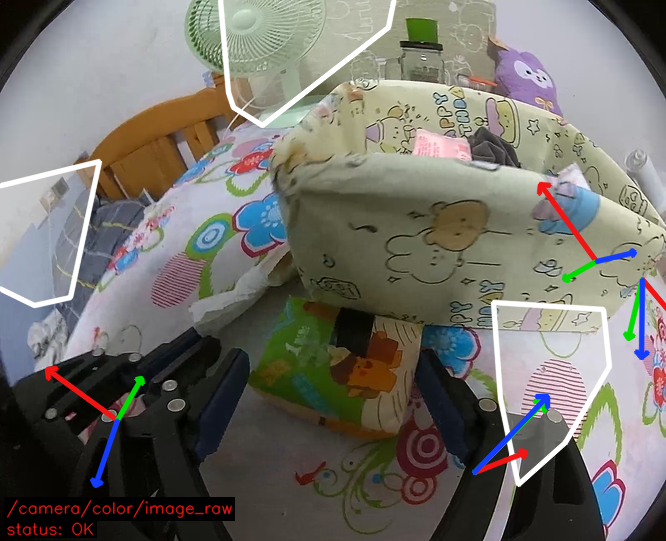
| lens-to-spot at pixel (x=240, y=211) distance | 234 millimetres |
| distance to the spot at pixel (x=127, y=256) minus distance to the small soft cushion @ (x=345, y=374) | 126 millimetres |
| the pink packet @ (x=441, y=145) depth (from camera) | 136 millimetres |
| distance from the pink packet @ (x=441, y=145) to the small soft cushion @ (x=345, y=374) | 146 millimetres |
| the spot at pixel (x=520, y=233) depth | 68 millimetres |
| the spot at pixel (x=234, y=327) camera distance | 156 millimetres |
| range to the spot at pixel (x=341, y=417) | 96 millimetres |
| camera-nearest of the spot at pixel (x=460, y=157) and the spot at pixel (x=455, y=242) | the spot at pixel (x=455, y=242) |
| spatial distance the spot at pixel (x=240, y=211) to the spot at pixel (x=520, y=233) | 233 millimetres |
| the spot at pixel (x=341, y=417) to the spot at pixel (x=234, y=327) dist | 93 millimetres |
